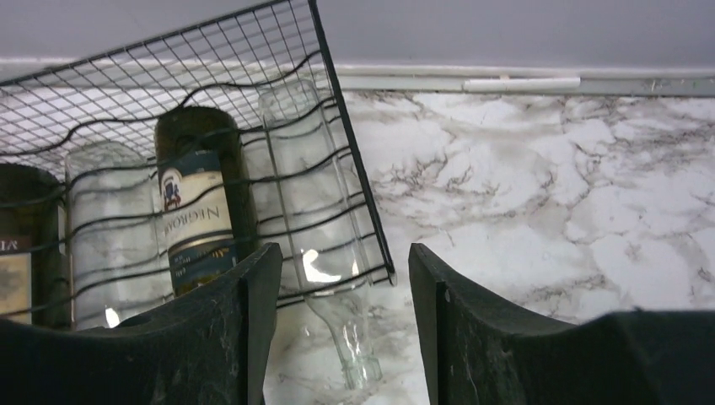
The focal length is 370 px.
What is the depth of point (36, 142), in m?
0.403
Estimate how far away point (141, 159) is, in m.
0.382
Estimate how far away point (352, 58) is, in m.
0.392
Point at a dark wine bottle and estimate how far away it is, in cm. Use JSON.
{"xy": [197, 130], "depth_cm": 30.6}
